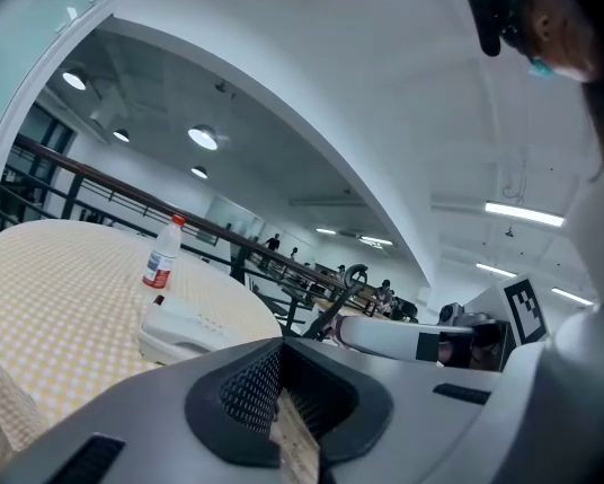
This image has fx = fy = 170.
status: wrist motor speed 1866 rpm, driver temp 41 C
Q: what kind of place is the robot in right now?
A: It's a large indoor space with white walls, ceiling lights and a railing beside a table.
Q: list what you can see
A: A bottle, a white device, a table with a checked cloth, a railing, ceiling lights, people in the background and parts of the robot or gripper.
Q: Does the spot at (x=364, y=237) appear deeper in the image than the point located at (x=191, y=326)? (yes/no)
A: yes
Q: Can you estimate how far the spot at (x=303, y=98) is from the spot at (x=212, y=346)? A rough figure will do.
A: 1.9 m
Q: Estimate the distance from the camera to the spot at (x=138, y=216). A rough figure will do.
A: 4.4 m
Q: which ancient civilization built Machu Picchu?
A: The Inca
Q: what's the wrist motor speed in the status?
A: The wrist motor speed is 1866 rpm.
Q: What is the depth value of the spot at (x=212, y=346)? A rough figure will do.
A: 0.2 m
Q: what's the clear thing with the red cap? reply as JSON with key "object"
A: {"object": "bottle"}
